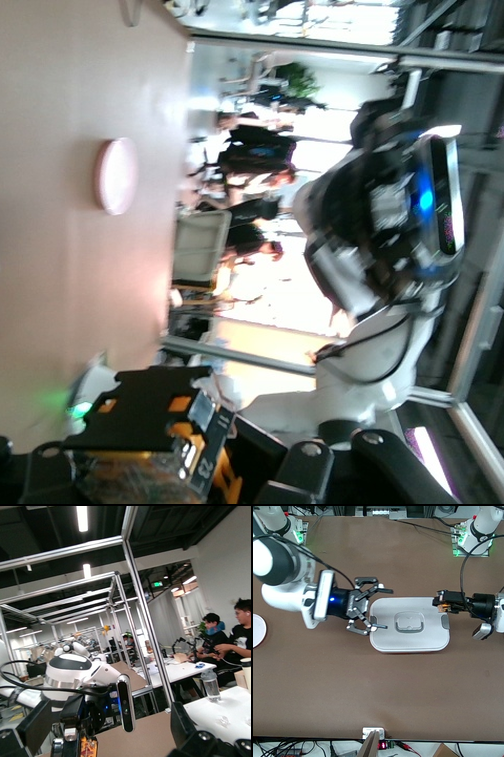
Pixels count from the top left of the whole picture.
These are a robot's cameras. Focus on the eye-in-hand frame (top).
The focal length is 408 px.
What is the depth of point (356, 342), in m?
0.470
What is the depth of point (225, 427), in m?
0.109
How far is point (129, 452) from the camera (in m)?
0.091
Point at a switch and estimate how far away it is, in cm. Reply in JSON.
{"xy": [160, 462], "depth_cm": 8.8}
